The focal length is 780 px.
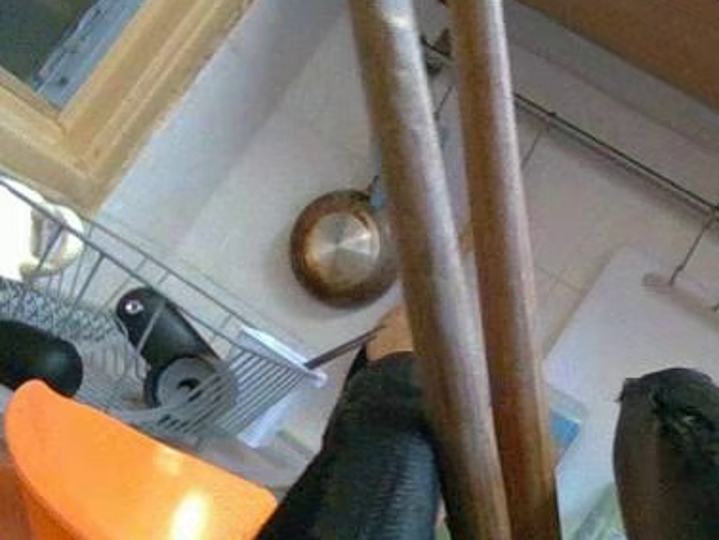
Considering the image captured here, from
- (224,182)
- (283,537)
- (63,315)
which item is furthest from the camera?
(224,182)

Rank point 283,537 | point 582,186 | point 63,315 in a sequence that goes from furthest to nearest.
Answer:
point 582,186 > point 63,315 > point 283,537

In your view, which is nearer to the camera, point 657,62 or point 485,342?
point 485,342

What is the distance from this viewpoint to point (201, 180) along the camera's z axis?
97.3cm

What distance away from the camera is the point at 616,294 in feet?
2.749

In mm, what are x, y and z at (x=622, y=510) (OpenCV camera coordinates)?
(33, 30, 91)

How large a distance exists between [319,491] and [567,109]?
87.6 centimetres

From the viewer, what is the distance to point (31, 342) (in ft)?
1.597

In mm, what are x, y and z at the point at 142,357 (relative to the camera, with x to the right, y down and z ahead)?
(-192, 81, 718)

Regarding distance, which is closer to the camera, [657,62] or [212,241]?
[657,62]

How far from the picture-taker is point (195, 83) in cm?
87.9

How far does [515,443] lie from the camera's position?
86 mm

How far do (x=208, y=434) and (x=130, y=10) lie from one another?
0.442m

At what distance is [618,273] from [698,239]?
9.8 centimetres

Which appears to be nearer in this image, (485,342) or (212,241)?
(485,342)

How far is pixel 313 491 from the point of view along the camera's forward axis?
7.2cm

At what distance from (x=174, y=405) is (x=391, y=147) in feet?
1.949

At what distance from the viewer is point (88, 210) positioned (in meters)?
0.849

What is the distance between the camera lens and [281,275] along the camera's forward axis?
0.965 metres

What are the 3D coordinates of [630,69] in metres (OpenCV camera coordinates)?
(0.314, -0.232, 0.876)

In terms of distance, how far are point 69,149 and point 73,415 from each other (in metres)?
0.530

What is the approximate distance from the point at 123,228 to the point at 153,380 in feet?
1.058

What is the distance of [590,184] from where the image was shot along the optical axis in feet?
2.847
